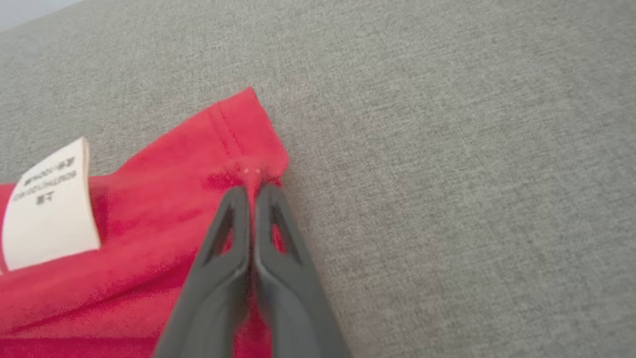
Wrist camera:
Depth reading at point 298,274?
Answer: The distance from the camera to point 298,274 is 7.8 cm.
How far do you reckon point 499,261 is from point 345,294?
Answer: The actual distance between point 499,261 and point 345,294 is close to 4.3 cm.
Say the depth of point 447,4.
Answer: From the viewpoint of this photo, point 447,4 is 20.1 cm away.
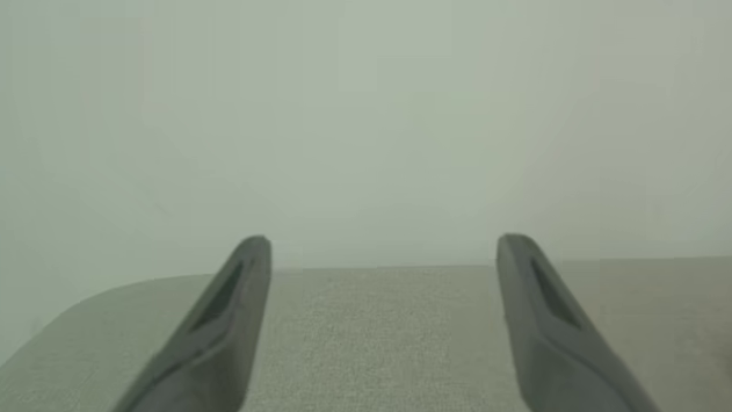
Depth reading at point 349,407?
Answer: The distance from the camera to point 349,407 is 32.8 cm.
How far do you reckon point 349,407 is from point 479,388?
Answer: The actual distance between point 349,407 and point 479,388 is close to 7.9 cm.
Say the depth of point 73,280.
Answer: From the viewpoint of this photo, point 73,280 is 72.6 cm away.
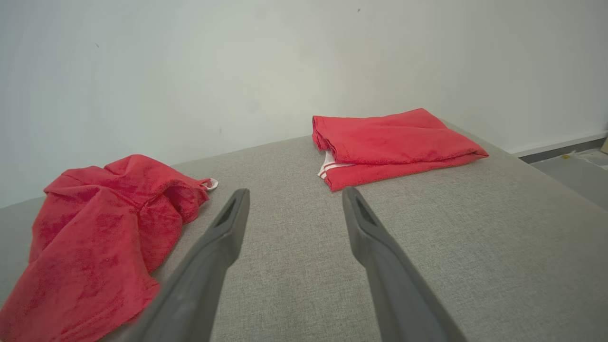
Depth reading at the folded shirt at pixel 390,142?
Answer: The distance from the camera to the folded shirt at pixel 390,142 is 32.1 cm.
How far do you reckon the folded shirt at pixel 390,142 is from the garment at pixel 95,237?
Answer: The actual distance between the folded shirt at pixel 390,142 and the garment at pixel 95,237 is close to 34.0 cm.
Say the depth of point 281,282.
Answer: From the viewpoint of this photo, point 281,282 is 20.8 cm away.
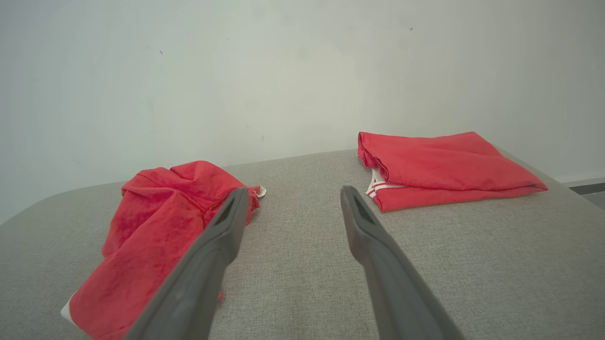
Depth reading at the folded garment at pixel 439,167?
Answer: The distance from the camera to the folded garment at pixel 439,167 is 31.5 cm.
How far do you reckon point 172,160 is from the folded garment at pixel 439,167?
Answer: The actual distance between point 172,160 and the folded garment at pixel 439,167 is close to 67.9 cm.
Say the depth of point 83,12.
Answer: From the viewpoint of this photo, point 83,12 is 48.8 cm away.
